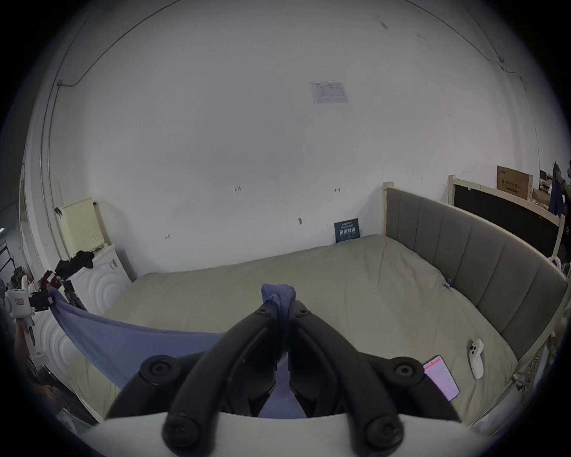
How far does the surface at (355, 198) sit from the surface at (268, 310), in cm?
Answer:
Around 107.1cm
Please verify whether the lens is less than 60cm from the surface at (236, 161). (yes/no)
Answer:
No
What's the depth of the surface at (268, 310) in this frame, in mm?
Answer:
Around 91mm
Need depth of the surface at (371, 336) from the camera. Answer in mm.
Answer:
Around 423mm
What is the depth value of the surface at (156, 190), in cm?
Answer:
Around 93.4cm
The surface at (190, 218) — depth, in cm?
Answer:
Around 101.3cm
